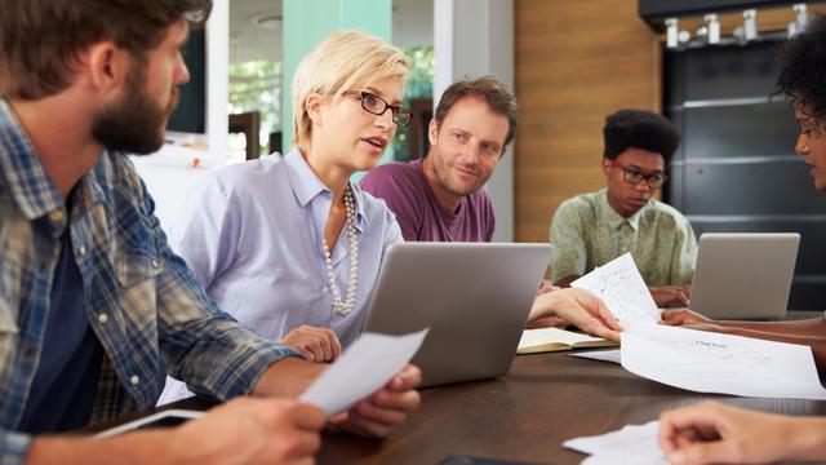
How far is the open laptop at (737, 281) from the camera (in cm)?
237.5
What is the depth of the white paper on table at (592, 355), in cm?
154.7
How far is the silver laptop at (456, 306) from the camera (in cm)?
119.8
